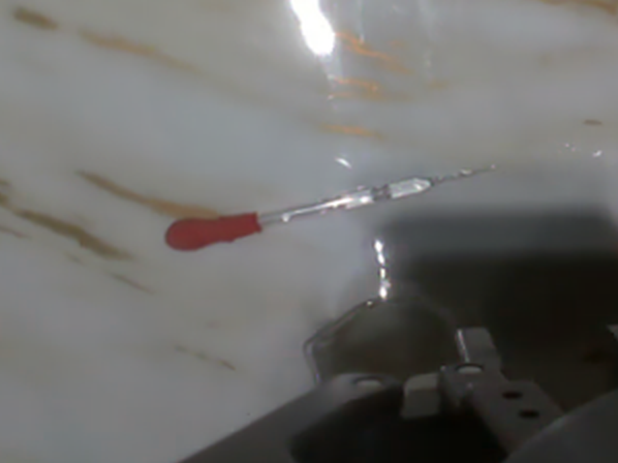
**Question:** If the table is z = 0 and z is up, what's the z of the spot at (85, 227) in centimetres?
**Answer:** 0.0 cm

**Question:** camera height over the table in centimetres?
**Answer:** 40.1 cm

